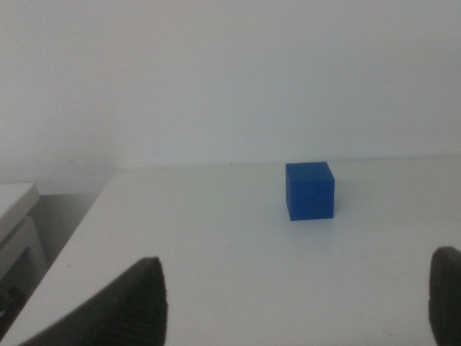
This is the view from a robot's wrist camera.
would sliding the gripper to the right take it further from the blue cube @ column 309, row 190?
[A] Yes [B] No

[B] No

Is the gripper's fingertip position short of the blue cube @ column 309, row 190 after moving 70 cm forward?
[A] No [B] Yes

[A] No

